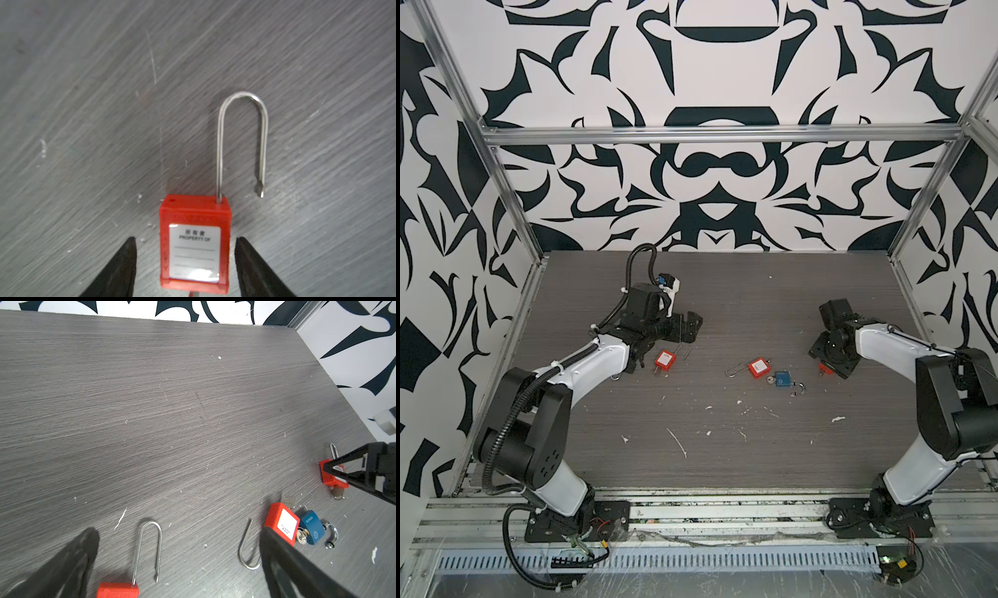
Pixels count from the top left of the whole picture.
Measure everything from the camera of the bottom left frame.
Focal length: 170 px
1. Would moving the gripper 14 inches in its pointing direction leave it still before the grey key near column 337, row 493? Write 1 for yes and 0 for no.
0
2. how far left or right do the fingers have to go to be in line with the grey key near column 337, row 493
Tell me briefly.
That's 12.4 inches to the right.
